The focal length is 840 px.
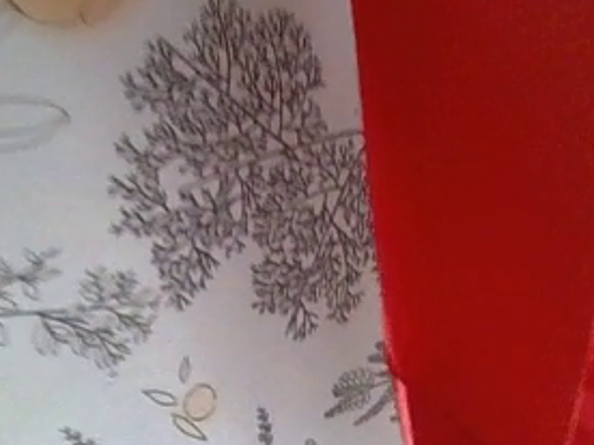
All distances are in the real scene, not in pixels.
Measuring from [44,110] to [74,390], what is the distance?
50 mm

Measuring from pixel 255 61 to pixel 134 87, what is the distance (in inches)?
1.05

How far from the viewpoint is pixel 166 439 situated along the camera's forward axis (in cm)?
16.6

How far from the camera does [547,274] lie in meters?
0.143

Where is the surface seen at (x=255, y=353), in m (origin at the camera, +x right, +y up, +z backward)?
(-0.009, -0.026, -0.176)

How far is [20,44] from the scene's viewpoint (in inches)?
5.19

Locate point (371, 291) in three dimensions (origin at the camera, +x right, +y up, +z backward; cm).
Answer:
(1.7, -1.5, -19.5)

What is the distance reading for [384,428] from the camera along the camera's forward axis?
206mm

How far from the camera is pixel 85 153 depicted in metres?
0.143

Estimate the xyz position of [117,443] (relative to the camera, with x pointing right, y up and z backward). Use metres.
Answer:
(-0.033, -0.040, -0.158)

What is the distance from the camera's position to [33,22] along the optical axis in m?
0.132

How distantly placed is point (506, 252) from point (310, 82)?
0.054m

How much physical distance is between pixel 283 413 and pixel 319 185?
4.9 cm

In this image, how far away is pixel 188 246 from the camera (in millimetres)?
160

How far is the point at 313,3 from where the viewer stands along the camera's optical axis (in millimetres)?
168

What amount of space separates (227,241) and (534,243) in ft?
0.191

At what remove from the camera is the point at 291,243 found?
0.177 m
